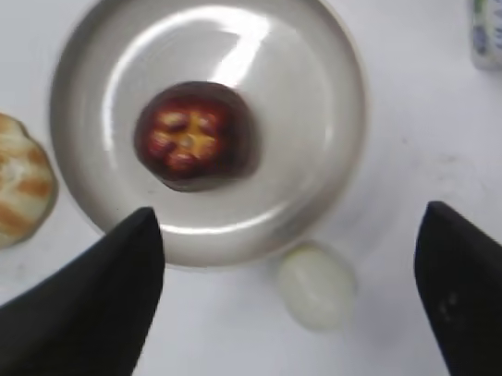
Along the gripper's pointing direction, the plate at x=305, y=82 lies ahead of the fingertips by 185 mm.
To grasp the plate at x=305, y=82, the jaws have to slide right.
